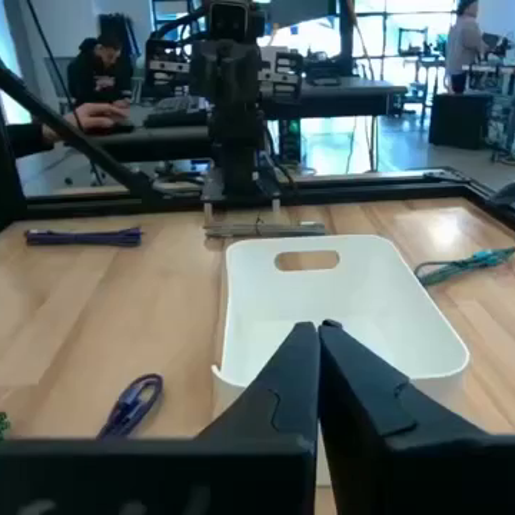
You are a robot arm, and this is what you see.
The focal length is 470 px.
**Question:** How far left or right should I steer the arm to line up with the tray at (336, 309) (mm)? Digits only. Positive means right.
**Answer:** 45

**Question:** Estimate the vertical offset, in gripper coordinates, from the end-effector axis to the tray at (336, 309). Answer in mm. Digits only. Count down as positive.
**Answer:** 139

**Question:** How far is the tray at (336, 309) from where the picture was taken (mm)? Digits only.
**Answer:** 433

